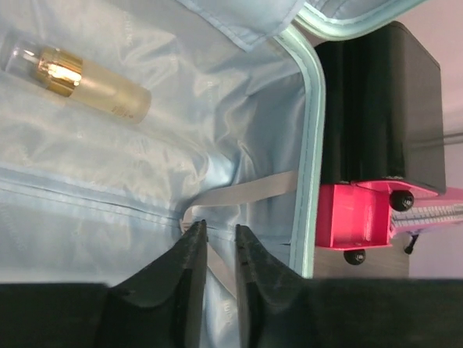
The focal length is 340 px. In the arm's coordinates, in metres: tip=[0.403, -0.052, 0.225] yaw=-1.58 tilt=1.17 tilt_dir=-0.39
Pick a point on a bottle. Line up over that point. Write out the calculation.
Bottle: at (77, 76)
Spot straight below the gripper: (69, 233)
Error right in the picture ≈ -0.012 m, ignoring height (the point only appears right of the landing spot because of the viewpoint)
Error up in the picture ≈ 0.132 m
Picture right, in the arm's axes = (cos(yaw), sin(yaw)) = (cos(-1.58), sin(-1.58)) = (-0.009, -1.000)
Picture up, in the arm's axes = (-sin(yaw), cos(yaw)) = (1.000, -0.009)
Move = error right × picture right + error up × picture up = -0.012 × (-0.009, -1.000) + 0.132 × (1.000, -0.009) = (0.132, 0.011) m
Target = tip + move = (0.403, -0.052) + (0.132, 0.011) = (0.535, -0.041) m
Distance to move = √(0.132² + 0.011²) = 0.132 m
Lined up to begin with (within 0.02 m)? 0.132 ≥ 0.02, so no
